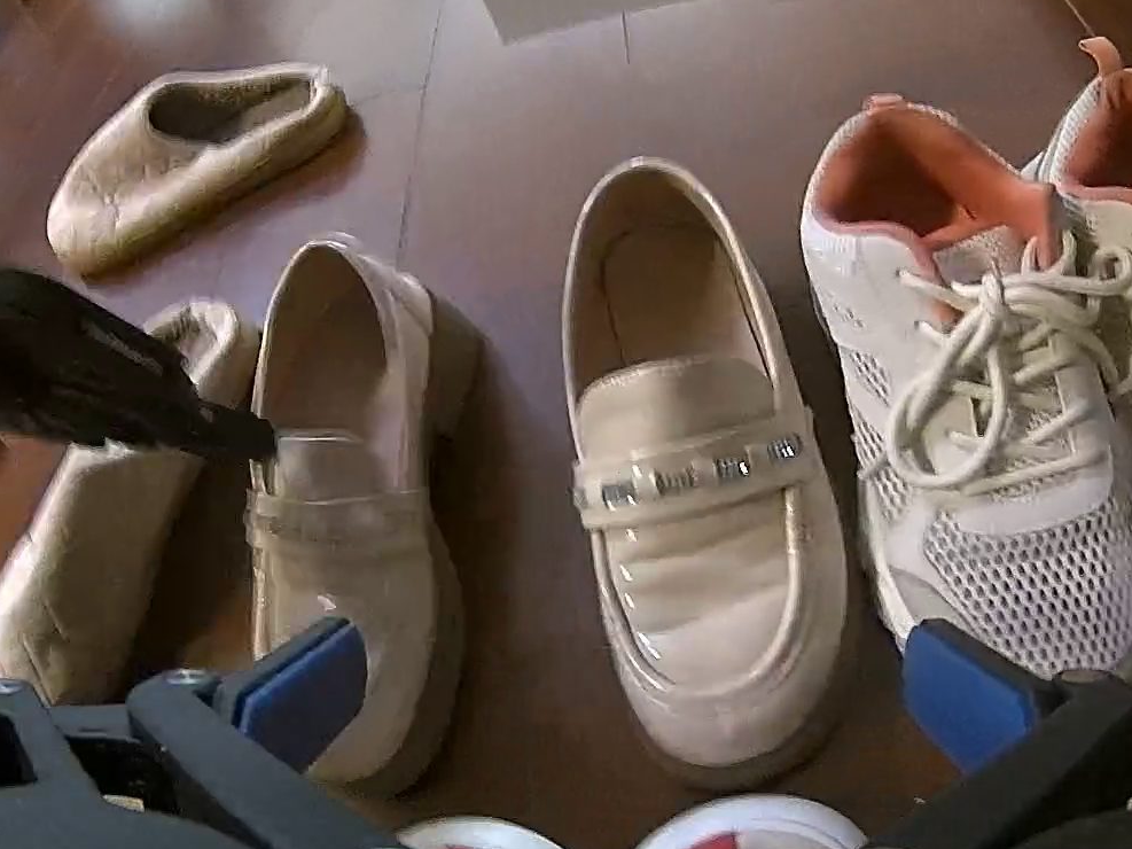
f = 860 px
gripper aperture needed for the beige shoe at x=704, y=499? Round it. The beige shoe at x=704, y=499: about 3 inches.
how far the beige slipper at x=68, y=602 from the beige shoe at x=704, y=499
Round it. Best guess: 12 inches.
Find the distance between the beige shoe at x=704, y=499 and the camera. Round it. Approximately 11 inches.
